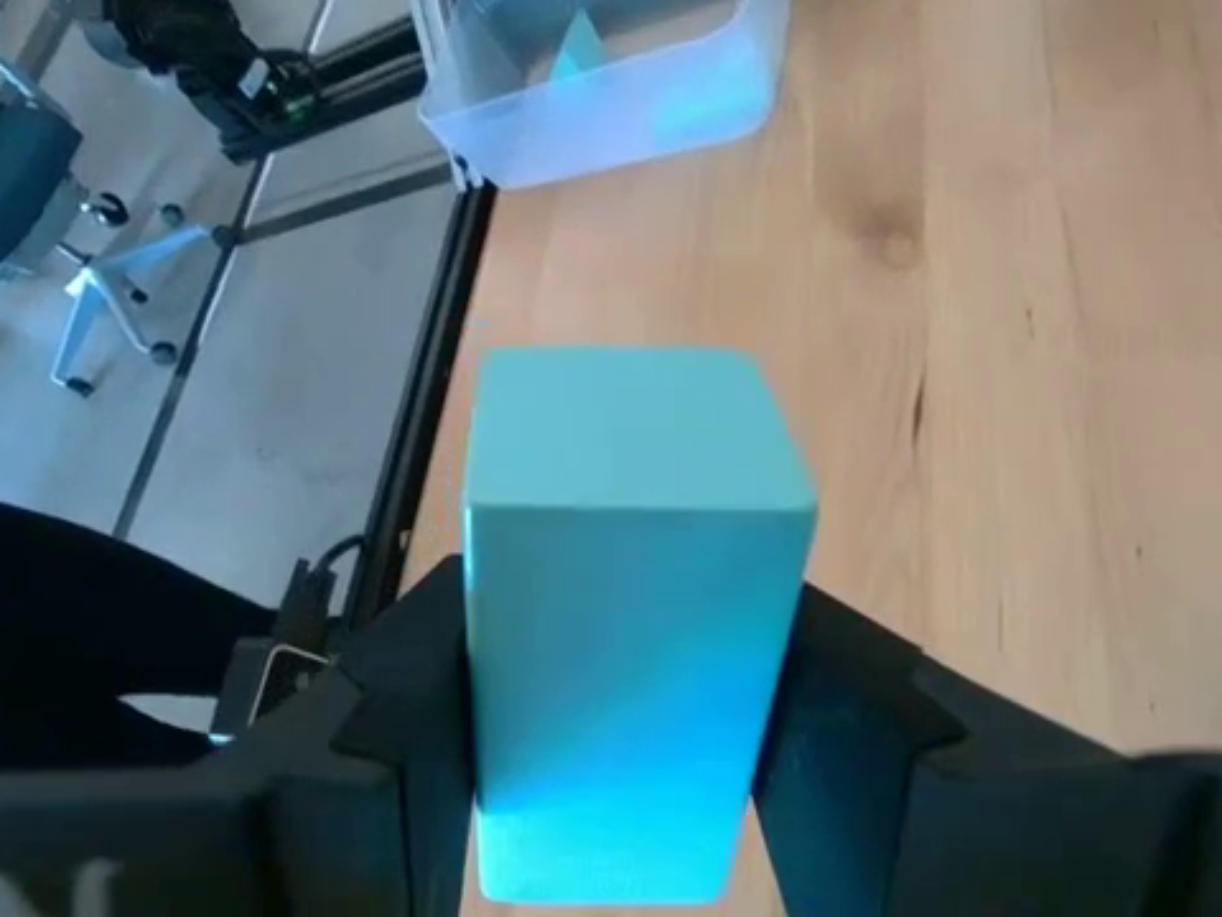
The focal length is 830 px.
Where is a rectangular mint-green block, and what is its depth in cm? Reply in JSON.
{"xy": [637, 475], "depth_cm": 7.2}
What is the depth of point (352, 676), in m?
0.07
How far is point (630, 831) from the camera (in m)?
0.09
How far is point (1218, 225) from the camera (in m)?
0.28
